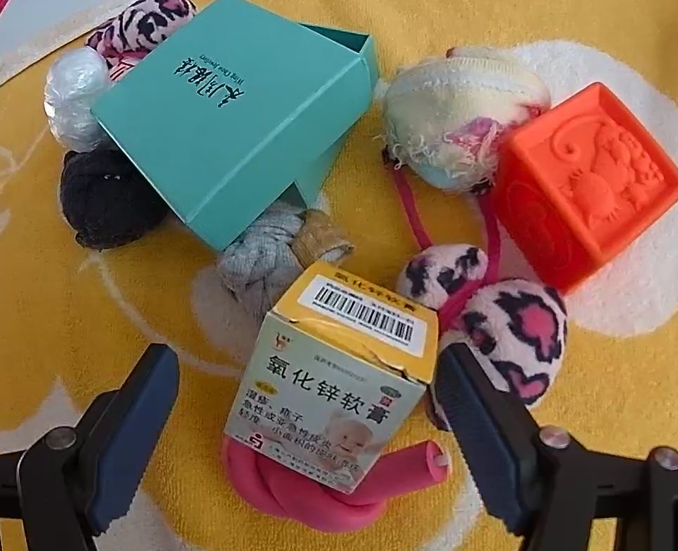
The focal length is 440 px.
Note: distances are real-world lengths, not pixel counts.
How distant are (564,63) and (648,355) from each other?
149mm

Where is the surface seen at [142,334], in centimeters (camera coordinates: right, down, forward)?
(-9.1, 2.9, 18.8)

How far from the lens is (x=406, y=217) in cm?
17.8

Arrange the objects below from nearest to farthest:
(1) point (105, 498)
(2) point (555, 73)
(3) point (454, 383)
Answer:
(1) point (105, 498) → (3) point (454, 383) → (2) point (555, 73)

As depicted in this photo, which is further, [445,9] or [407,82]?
[445,9]

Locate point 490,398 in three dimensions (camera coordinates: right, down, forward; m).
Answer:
(0.033, 0.027, 0.089)

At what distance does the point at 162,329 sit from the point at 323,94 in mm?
125

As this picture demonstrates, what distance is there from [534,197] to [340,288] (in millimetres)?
71

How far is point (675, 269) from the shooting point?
0.15 m

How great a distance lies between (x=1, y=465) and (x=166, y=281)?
13.5cm

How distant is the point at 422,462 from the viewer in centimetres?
12.5

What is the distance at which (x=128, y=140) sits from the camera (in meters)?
0.15

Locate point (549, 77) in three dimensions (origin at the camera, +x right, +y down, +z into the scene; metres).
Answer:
(0.110, -0.098, 0.187)

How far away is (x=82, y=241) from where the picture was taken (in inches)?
7.17

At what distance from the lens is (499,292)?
0.14m

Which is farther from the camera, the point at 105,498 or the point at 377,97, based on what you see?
the point at 377,97

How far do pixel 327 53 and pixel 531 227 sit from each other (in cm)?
9.6

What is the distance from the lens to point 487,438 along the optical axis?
8.3 cm

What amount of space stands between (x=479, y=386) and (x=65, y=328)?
20.4cm

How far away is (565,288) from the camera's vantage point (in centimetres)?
14.5

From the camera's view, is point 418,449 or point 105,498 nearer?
point 105,498

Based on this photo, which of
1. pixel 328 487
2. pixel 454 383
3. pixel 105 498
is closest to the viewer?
pixel 105 498

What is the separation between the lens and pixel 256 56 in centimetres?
14.6
